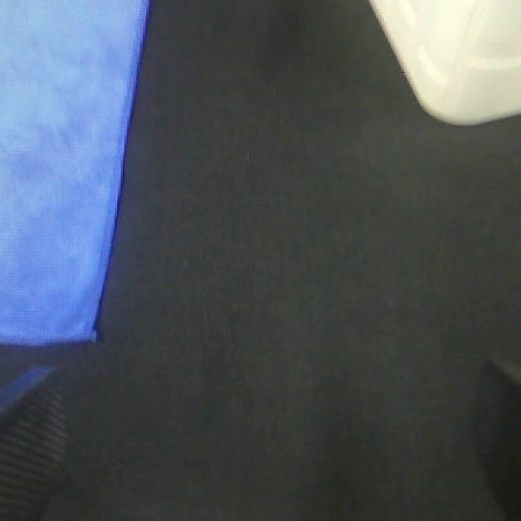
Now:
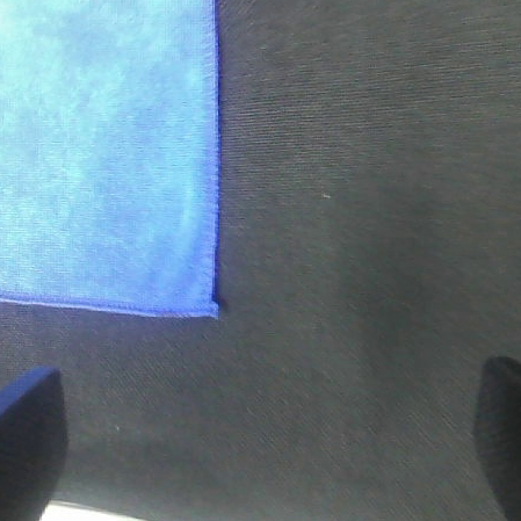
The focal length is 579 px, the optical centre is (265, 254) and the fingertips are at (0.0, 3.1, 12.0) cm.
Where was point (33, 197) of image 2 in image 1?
out of view
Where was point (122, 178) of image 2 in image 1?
[36, 248]
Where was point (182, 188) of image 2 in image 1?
[81, 256]
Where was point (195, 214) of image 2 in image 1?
[89, 273]
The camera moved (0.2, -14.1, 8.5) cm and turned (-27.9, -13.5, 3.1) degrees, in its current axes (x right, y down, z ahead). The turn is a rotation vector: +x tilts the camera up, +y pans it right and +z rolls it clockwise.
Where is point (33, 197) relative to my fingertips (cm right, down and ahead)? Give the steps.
In image 1: out of view, so can't triangulate
Depth by eye: about 27.4 cm
Right of the camera = (x - centre x) * depth / focal length = (33 - 265) * 27.4 / 579 = -11.0 cm
Down from the camera = (y - centre y) * depth / focal length = (197 - 254) * 27.4 / 579 = -2.7 cm
From the fingertips = (right, down, depth) - fingertips = (-11.0, -2.7, 27.4) - (0.0, 3.1, 12.0) = (-11.0, -5.8, 15.4) cm
Would the fingertips close on that exact spot? no
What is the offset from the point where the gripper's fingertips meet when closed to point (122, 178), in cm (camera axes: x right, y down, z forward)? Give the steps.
In image 1: (36, 248)
Lens distortion: small
With the camera's turn undone = (36, 248) rotated by (27.9, 13.5, -3.1) degrees = (159, -40)
Disparity in y = -40 - 178 = -218 px
Pixels from centre = -40 - 254 = -294 px
Depth = (focal length * move down - pixels from centre * move ahead) / disparity = (579 * (-14.1) - (-294) * 8.5) / (-218) = (-8163.9 - (-2499)) / (-218) = -5664.9 / (-218) = 26.0 cm
Right of the camera = (x - centre x) * depth / focal length = (122 - 265) * 26.0 / 579 = -6.4 cm
Down from the camera = (y - centre y) * depth / focal length = (178 - 254) * 26.0 / 579 = -3.4 cm
From the fingertips = (right, down, depth) - fingertips = (-6.4, -3.4, 26.0) - (0.0, 3.1, 12.0) = (-6.4, -6.5, 14.0) cm
Would the fingertips close on that exact spot? no
